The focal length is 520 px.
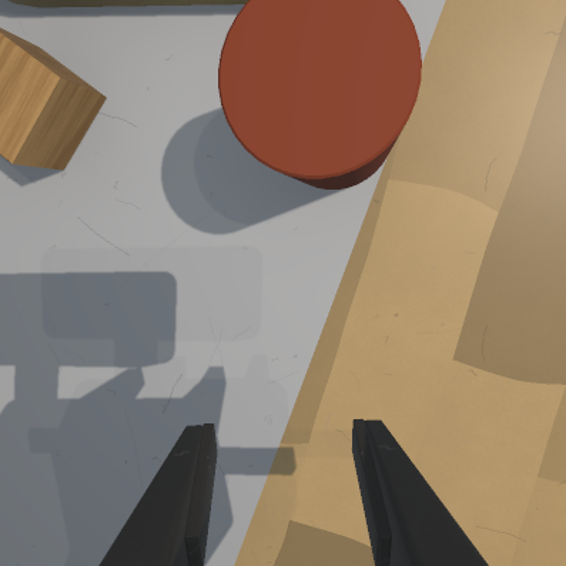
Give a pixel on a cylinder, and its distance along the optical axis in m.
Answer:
(321,74), 0.103 m

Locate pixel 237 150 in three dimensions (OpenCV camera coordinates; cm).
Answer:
(-1.6, -4.7, 18.4)

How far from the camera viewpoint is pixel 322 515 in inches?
7.88

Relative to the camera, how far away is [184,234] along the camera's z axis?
0.627 feet

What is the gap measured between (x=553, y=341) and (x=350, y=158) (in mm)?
116

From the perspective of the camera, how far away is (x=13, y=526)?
221 millimetres

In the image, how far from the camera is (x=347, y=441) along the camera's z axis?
0.638 ft

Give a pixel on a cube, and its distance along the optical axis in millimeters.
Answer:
(20, 100), 160 millimeters

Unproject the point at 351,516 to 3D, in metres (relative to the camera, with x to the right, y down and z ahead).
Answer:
(0.026, 0.089, 0.199)

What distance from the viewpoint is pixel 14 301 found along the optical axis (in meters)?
0.205

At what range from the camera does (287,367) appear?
0.633 ft

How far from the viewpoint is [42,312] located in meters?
0.204

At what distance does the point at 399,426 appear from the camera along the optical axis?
19.1 cm
